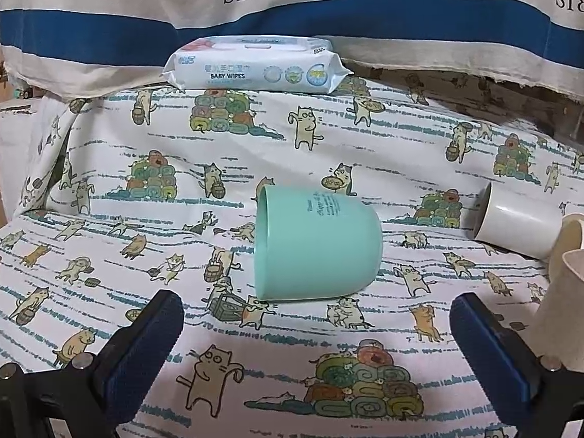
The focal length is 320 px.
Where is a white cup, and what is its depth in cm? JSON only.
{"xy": [512, 221], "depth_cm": 33.5}
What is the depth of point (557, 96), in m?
0.400
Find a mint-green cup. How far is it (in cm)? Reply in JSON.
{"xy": [317, 242], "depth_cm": 21.3}
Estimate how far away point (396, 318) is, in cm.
24.3
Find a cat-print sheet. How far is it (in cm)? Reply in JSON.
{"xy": [351, 407], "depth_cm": 16.3}
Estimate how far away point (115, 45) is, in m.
0.302
